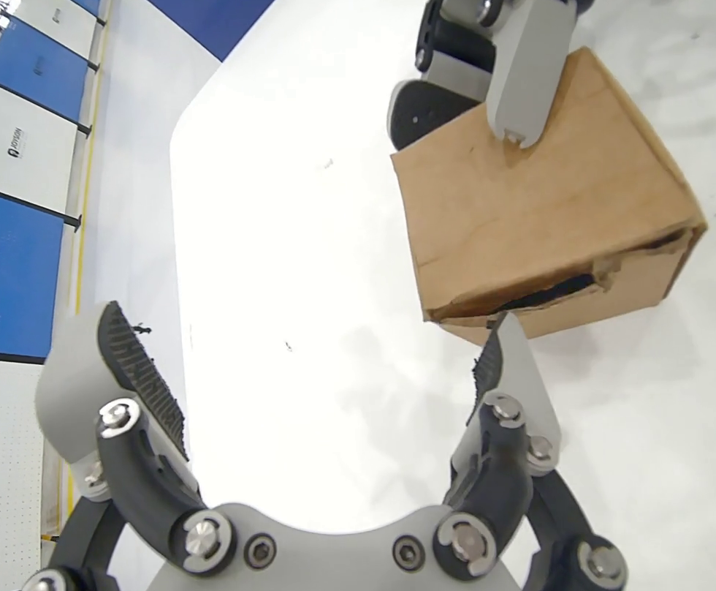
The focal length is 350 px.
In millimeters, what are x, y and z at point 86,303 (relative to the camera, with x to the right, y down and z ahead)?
(-2058, 53, 2466)

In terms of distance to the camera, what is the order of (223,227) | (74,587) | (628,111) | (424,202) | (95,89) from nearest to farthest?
(74,587)
(628,111)
(424,202)
(223,227)
(95,89)

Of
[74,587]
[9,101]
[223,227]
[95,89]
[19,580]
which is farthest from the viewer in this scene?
[95,89]

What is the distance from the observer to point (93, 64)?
396.2 cm

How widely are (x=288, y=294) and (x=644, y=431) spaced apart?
0.787 feet

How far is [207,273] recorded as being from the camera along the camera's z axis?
1.211 feet

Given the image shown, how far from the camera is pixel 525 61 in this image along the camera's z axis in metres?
0.120

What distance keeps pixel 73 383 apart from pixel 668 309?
220 mm

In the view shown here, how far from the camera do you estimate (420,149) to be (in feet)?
0.516

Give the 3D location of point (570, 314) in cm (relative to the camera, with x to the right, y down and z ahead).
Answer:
(8.9, 0.8, 15.1)

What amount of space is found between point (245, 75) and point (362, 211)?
29.7 cm

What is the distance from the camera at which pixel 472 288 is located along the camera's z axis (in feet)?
0.416

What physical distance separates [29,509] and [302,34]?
2.848 metres

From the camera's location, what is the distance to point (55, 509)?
1918 mm

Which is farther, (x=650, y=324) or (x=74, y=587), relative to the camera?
(x=650, y=324)

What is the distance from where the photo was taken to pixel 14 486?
178.6 cm

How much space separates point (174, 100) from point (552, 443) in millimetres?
3027

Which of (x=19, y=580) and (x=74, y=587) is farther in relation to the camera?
(x=19, y=580)

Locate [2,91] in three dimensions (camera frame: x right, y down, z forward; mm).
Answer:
(-3335, -1936, 2890)

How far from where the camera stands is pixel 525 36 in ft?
0.389

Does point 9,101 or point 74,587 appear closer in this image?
point 74,587

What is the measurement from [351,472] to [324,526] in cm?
4.2

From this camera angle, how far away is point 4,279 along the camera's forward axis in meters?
2.283
